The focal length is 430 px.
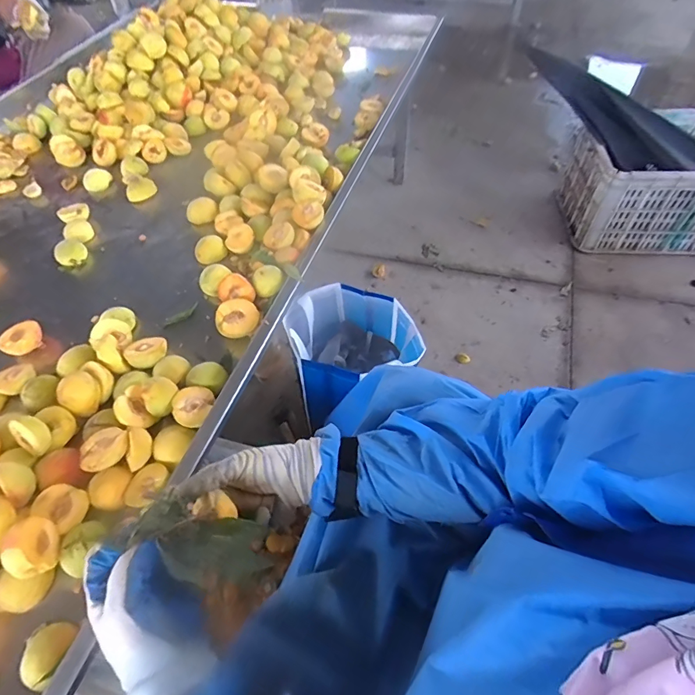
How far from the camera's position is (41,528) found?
0.481 meters

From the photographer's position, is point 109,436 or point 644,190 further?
point 644,190

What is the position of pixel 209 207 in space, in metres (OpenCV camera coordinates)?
(-0.278, -0.283, 0.860)

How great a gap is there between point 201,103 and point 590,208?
3.717 ft

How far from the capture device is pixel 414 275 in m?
1.307

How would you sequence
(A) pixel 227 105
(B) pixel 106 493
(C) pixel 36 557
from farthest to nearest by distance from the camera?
(A) pixel 227 105
(B) pixel 106 493
(C) pixel 36 557

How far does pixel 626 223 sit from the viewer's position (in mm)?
1281

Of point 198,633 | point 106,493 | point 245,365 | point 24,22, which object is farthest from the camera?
point 24,22

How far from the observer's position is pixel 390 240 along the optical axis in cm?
149.5

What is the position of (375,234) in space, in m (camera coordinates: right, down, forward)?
(0.100, -0.400, 1.503)

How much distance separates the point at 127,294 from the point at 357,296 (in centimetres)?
43.0

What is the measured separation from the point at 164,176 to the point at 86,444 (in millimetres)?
728

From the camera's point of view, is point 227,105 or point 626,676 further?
point 227,105

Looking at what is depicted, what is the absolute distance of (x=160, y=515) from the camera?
35.1 centimetres

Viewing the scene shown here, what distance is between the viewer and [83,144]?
40.83 inches

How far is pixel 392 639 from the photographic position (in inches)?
16.79

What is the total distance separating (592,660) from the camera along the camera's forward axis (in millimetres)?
190

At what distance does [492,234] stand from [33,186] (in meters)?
1.283

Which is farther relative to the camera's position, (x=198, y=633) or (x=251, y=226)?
(x=251, y=226)

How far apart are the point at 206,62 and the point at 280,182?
1.891 feet

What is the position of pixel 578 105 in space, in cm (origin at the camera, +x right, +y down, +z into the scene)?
(72.3, -75.9, 133.1)

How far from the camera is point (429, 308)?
1.219 m

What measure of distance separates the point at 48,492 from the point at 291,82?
1.147m
